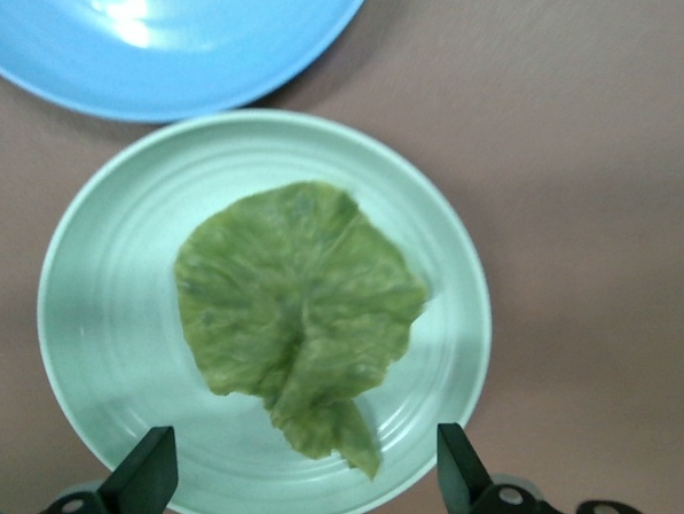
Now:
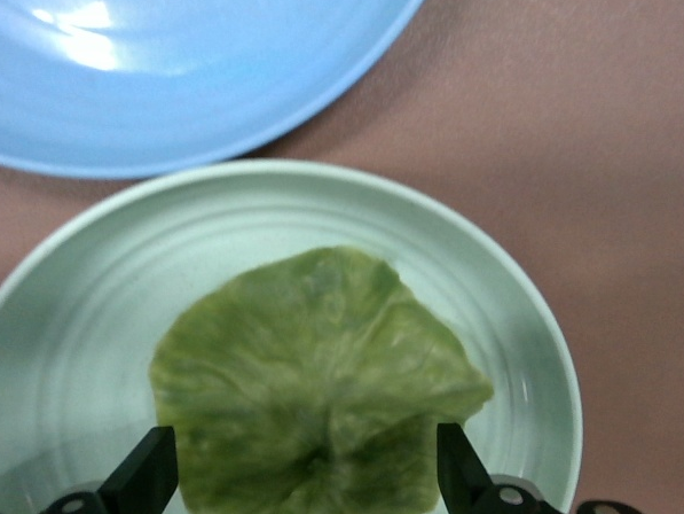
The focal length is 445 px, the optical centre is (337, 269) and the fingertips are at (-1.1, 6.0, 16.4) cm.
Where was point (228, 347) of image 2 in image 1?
[231, 254]
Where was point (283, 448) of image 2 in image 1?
[268, 329]
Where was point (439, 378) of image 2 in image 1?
[384, 279]
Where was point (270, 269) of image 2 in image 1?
[262, 196]
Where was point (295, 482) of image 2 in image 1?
[276, 357]
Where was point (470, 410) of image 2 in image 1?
[410, 308]
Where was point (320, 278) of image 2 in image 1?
[298, 203]
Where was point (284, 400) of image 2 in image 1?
[270, 295]
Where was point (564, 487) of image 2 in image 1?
[477, 365]
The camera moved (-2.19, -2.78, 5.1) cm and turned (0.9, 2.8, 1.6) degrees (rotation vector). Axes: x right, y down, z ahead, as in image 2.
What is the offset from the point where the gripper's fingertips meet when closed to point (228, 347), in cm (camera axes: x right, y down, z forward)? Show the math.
Match in image 1: (231, 254)
Lens distortion: small
With the camera's turn undone = (231, 254) rotated by (-0.9, -2.8, -1.6) degrees = (207, 264)
Disparity in y = 264 − 347 = -83 px
Pixels from centre = 264 − 269 = -5 px
Depth = (focal length × move down − pixels from centre × move ahead) ÷ disparity = (445 × (-2.78) − (-5) × 5.1) ÷ (-83) = (-1237.1 − (-25.5)) ÷ (-83) = -1211.6 ÷ (-83) = 14.6 cm
Right of the camera = (x − centre x) × depth ÷ focal length = (228 − 337) × 14.6 ÷ 445 = -3.6 cm
Down from the camera = (y − centre y) × depth ÷ focal length = (347 − 269) × 14.6 ÷ 445 = 2.6 cm
From the fingertips = (right, down, depth) − fingertips = (-3.6, 2.6, 14.6) − (-1.1, 6.0, 16.4) = (-2.5, -3.4, -1.8) cm
Between the fingers? no
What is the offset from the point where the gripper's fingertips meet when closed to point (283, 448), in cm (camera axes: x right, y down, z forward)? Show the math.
Match in image 1: (268, 329)
Lens distortion: small
With the camera's turn undone = (268, 329) rotated by (-0.9, -2.8, -1.6) degrees = (247, 339)
Disparity in y = 339 − 448 = -109 px
Pixels from centre = 339 − 269 = 70 px
Depth = (focal length × move down − pixels from centre × move ahead) ÷ disparity = (445 × (-2.78) − 70 × 5.1) ÷ (-109) = (-1237.1 − 357) ÷ (-109) = -1594.1 ÷ (-109) = 14.6 cm
Right of the camera = (x − centre x) × depth ÷ focal length = (283 − 337) × 14.6 ÷ 445 = -1.8 cm
Down from the camera = (y − centre y) × depth ÷ focal length = (448 − 269) × 14.6 ÷ 445 = 5.9 cm
From the fingertips = (right, down, depth) − fingertips = (-1.8, 5.9, 14.6) − (-1.1, 6.0, 16.4) = (-0.7, -0.1, -1.8) cm
Between the fingers? yes
